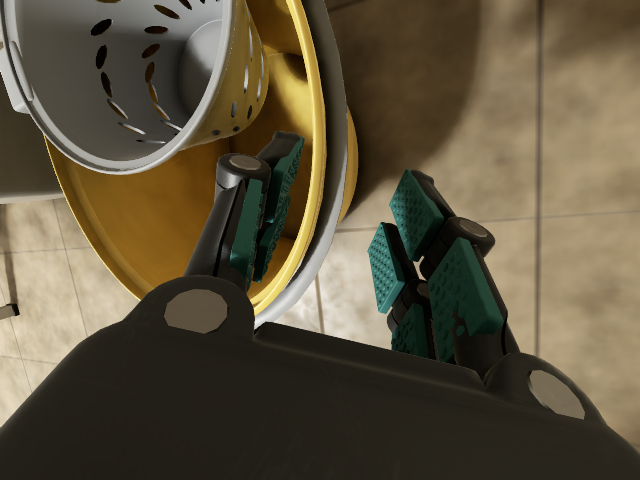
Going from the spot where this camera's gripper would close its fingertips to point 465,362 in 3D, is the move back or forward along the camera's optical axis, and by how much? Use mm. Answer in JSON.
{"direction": "back", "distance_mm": 70}

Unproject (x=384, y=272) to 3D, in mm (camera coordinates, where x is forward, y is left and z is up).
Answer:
(126, -29, -15)

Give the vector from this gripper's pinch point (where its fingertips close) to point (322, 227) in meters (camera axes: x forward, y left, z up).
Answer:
(0.094, 0.007, -0.001)

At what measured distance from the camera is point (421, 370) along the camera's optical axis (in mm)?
45

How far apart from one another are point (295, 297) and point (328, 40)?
0.644ft

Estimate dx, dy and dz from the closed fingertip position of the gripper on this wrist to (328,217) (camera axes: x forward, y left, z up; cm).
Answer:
(9.2, 0.2, 0.7)

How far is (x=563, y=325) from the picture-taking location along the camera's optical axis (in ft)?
1.298

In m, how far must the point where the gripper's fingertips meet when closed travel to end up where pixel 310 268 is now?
0.110

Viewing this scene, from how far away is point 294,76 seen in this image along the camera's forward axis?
17.58 inches

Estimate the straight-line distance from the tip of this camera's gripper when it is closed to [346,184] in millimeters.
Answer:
237

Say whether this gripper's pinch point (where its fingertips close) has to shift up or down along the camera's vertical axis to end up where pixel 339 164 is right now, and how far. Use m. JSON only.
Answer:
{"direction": "up", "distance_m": 0.046}

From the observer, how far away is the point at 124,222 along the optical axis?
30.8 cm

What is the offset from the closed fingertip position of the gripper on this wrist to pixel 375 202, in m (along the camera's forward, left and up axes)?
(0.318, -0.079, 0.049)

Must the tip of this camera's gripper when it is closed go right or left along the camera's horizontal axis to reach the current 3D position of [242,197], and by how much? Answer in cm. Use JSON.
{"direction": "left", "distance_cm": 2.8}

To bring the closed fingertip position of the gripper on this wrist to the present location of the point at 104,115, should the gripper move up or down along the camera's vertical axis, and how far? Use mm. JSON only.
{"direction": "up", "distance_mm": 110}

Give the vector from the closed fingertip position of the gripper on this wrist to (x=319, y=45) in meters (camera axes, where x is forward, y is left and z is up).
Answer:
(0.072, 0.009, 0.128)

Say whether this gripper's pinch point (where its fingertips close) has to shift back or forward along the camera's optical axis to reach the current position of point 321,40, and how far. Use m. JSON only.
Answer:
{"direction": "forward", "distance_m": 0.071}

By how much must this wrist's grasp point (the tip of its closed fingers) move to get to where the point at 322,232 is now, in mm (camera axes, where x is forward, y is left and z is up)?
(95, 7, -5)
